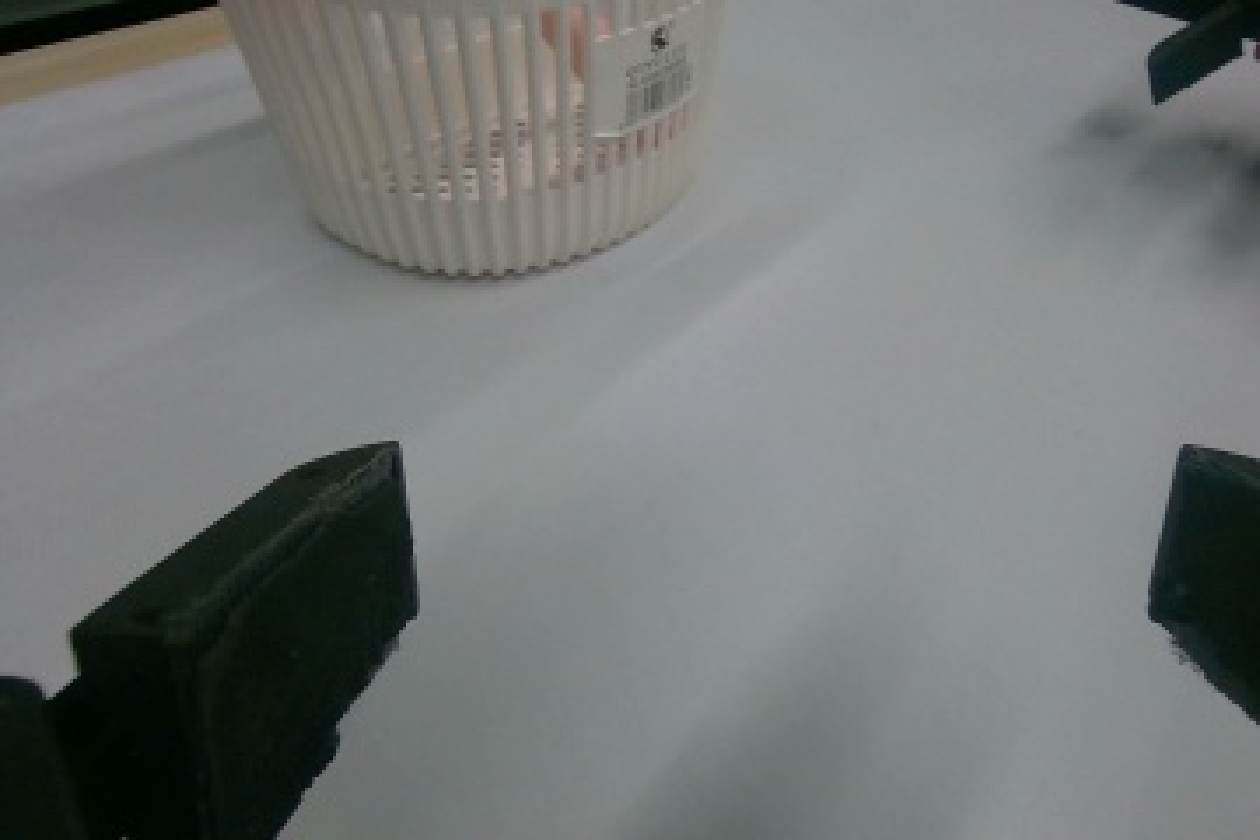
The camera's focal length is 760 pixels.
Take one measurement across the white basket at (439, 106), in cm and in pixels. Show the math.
Physical size ≈ 12.9 cm
Edges: (281, 138), (698, 138)
Apparent size = 698 - 281 = 417 px
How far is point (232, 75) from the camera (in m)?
0.322
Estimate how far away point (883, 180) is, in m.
0.317
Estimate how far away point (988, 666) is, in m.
0.175
